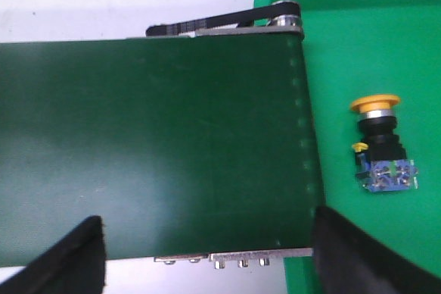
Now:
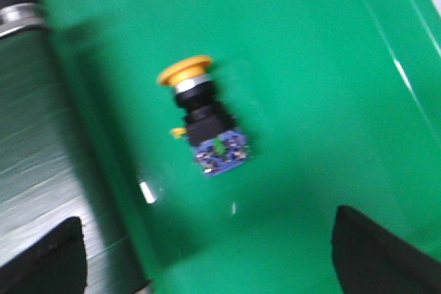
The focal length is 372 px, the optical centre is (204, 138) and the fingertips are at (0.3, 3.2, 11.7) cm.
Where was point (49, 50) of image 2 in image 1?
[301, 53]
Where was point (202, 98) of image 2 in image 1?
[384, 128]
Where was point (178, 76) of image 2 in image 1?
[369, 106]
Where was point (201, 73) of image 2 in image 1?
[389, 109]
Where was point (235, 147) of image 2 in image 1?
[405, 175]
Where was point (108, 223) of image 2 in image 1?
[317, 191]
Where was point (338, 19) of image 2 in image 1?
out of view
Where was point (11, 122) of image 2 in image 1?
[276, 95]
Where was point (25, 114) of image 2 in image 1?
[284, 93]
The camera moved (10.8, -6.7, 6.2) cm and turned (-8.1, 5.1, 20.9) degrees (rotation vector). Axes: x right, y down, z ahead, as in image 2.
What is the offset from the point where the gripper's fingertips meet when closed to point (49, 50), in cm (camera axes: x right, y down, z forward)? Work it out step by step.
Same point in image 1: (301, 53)
Lens distortion: small
With the camera's turn undone = (301, 53) rotated by (8.1, -5.1, -20.9) degrees = (224, -26)
Shift in x = 224 - 49 = 175 px
Pixels from centre = 224 - 204 = 20 px
Depth = (focal length * move right - pixels from centre * move ahead) / shift = (372 * 10.8 - 20 * 6.2) / 175 = (4017.6 - 124) / 175 = 3893.6 / 175 = 22.2 cm
Right of the camera = (x - centre x) * depth / focal length = (49 - 204) * 22.2 / 372 = -9.2 cm
Down from the camera = (y - centre y) * depth / focal length = (50 - 138) * 22.2 / 372 = -5.3 cm
Offset = (right, down, depth) - fingertips = (-9.2, -5.3, 22.2) - (0.3, 3.2, 11.7) = (-9.5, -8.5, 10.5) cm
Between the fingers? no
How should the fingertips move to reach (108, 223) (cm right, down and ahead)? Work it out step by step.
Same point in image 1: (317, 191)
Lens distortion: small
With the camera's turn undone = (317, 191) rotated by (8.1, -5.1, -20.9) degrees = (284, 102)
Shift in x = 284 - 108 = 176 px
Pixels from centre = 284 - 204 = 80 px
Depth = (focal length * move right - pixels from centre * move ahead) / shift = (372 * 10.8 - 80 * 6.2) / 176 = (4017.6 - 496) / 176 = 3521.6 / 176 = 20.0 cm
Right of the camera = (x - centre x) * depth / focal length = (108 - 204) * 20.0 / 372 = -5.2 cm
Down from the camera = (y - centre y) * depth / focal length = (223 - 138) * 20.0 / 372 = 4.6 cm
Offset = (right, down, depth) - fingertips = (-5.2, 4.6, 20.0) - (0.3, 3.2, 11.7) = (-5.5, 1.4, 8.3) cm
Between the fingers? no
